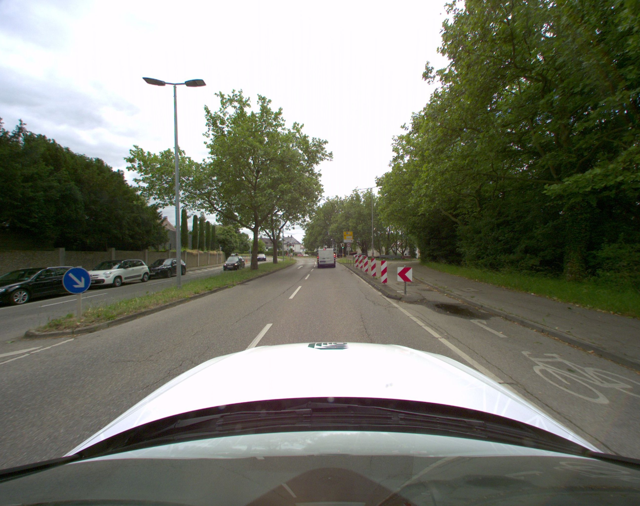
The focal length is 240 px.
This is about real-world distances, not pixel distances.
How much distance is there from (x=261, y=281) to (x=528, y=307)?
11.9m

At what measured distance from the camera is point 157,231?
24.2 m

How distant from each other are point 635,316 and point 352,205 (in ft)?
184

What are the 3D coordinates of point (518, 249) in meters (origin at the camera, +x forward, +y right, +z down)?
(10.67, 8.64, -0.08)

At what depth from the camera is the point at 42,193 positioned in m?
12.9

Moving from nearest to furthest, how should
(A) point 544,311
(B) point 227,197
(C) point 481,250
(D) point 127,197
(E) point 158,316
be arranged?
(A) point 544,311
(E) point 158,316
(C) point 481,250
(B) point 227,197
(D) point 127,197

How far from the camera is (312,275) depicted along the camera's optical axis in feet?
54.3

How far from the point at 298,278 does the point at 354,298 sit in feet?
24.9

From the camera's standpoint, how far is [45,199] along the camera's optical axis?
42.6 ft

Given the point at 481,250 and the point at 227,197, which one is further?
the point at 227,197

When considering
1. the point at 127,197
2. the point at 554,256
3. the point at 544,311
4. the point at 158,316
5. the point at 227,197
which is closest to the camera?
the point at 544,311

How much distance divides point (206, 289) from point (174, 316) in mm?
3707

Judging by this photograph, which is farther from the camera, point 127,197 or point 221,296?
point 127,197

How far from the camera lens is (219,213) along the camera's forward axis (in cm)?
2244

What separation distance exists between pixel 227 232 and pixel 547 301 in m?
52.4

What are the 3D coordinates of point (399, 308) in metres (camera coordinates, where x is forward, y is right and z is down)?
(6.43, 2.01, 1.52)

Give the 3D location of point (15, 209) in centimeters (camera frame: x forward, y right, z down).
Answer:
(1267, -1634, -220)

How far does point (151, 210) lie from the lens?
77.2 ft

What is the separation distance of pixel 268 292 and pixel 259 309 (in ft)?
10.5

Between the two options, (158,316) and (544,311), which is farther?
(158,316)

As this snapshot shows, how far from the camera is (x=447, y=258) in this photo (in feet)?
74.7

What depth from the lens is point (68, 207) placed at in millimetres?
14544

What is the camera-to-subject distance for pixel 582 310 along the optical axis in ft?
18.0
